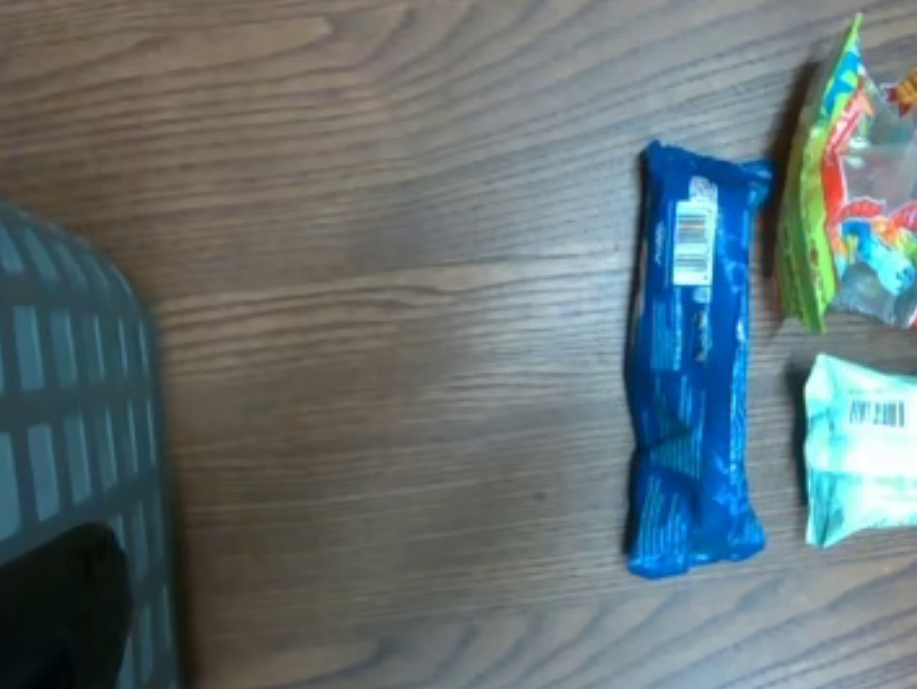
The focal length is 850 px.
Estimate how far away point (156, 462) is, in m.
0.35
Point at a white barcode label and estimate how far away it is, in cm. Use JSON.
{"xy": [692, 213], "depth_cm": 36.3}
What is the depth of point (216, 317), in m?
0.38
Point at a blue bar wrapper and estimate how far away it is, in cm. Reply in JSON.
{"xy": [698, 529], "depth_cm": 35.4}
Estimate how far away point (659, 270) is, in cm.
36.6
